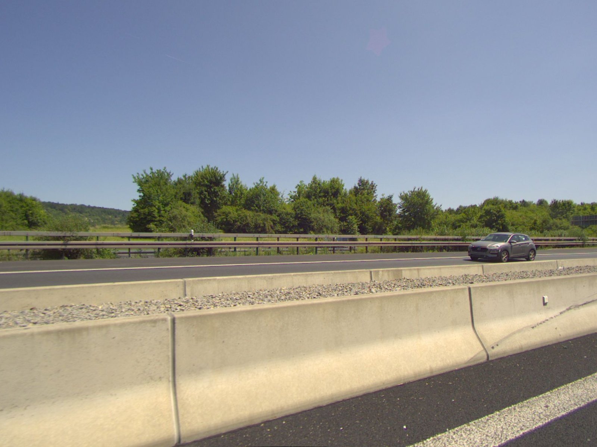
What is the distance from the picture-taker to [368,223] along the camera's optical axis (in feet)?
177

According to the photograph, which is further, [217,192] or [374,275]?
[217,192]

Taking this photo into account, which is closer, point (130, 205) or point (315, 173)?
point (130, 205)

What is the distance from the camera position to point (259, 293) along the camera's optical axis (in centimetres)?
509

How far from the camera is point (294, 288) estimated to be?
18.3 ft

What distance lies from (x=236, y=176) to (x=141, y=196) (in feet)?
82.0

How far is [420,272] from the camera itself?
7749 mm

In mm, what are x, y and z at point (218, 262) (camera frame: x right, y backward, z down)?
(-3204, -14554, 1480)

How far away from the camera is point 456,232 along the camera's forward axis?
2957cm

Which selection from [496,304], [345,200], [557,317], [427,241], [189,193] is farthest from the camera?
[345,200]

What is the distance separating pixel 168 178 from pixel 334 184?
2337 centimetres

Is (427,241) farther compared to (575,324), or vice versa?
(427,241)

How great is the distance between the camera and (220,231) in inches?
766

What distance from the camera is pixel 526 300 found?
17.0ft

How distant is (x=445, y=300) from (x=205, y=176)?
50.1 metres

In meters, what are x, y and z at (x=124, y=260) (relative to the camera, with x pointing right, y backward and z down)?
(-6.85, -14.27, 1.42)

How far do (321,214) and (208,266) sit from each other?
35219mm

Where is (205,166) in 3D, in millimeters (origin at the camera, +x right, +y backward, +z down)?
(-15403, -60348, -9005)

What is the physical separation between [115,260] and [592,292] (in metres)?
14.3

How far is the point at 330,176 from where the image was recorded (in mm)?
53865

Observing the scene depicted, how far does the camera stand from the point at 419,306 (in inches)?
159

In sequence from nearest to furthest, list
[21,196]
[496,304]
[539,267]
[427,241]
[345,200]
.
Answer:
[496,304], [539,267], [427,241], [345,200], [21,196]

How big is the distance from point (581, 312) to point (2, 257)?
19.1m
